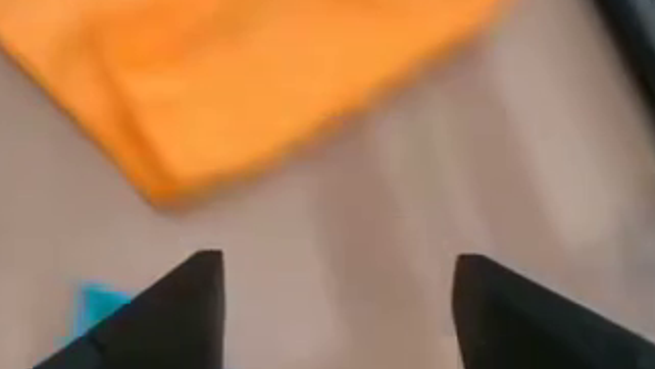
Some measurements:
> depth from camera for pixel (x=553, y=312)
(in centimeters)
approximately 8.5 cm
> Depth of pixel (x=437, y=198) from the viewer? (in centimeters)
approximately 36.7 cm
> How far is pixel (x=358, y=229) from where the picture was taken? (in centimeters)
approximately 34.3 cm
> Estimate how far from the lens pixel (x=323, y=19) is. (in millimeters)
approximately 393 mm
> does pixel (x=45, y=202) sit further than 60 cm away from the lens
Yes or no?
no
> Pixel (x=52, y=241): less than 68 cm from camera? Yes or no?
yes
